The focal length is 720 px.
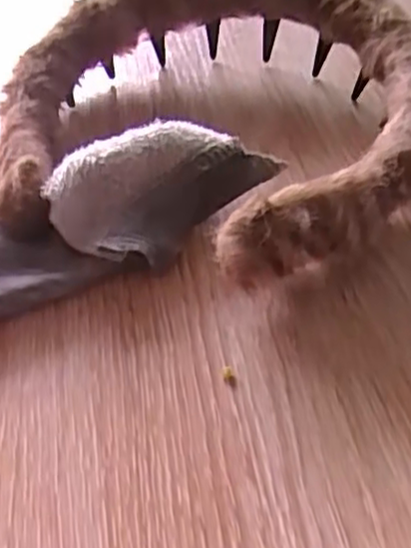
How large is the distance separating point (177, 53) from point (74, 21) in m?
0.06

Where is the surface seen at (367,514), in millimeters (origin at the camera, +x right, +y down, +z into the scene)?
(36, 53, 158)

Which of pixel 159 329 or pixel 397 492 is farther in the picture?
pixel 159 329

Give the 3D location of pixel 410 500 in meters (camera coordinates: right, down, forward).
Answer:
(0.046, 0.051, 0.161)

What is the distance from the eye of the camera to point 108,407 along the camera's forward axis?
0.579 feet

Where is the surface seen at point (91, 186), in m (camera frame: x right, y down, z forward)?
(-0.034, -0.026, 0.215)

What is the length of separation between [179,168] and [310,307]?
6.0 centimetres

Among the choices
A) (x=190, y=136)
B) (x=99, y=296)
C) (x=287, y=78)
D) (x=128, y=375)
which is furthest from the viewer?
(x=287, y=78)

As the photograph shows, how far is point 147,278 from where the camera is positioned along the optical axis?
20.9 cm

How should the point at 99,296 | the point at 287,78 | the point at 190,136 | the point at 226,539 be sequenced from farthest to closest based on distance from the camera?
1. the point at 287,78
2. the point at 190,136
3. the point at 99,296
4. the point at 226,539

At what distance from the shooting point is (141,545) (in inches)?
5.89

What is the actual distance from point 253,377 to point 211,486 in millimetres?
35

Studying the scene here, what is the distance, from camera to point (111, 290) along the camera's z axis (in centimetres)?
20.7

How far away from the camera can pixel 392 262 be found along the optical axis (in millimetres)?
221

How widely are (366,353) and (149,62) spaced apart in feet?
0.59

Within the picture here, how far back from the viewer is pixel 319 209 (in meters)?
0.20

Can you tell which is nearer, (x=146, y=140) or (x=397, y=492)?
(x=397, y=492)

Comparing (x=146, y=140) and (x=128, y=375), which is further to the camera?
(x=146, y=140)

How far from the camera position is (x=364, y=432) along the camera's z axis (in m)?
0.17

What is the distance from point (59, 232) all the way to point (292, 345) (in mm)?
75

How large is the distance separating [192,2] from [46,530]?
8.39 inches

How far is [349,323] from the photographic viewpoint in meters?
0.20

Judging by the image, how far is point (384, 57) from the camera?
265 mm
